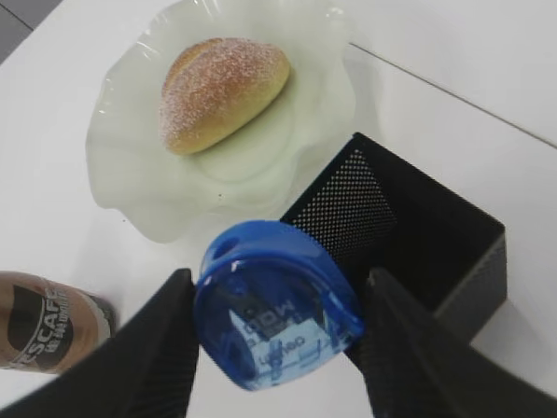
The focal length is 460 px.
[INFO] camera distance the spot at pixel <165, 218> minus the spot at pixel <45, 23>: -0.259 meters
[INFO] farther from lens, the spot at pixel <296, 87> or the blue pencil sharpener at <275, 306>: the spot at pixel <296, 87>
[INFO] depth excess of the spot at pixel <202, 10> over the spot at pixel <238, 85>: 0.056 meters
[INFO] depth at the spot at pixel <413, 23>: 0.344 meters
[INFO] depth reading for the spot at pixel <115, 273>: 0.370 meters
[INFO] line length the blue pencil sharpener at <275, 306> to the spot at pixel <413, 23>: 0.305 meters
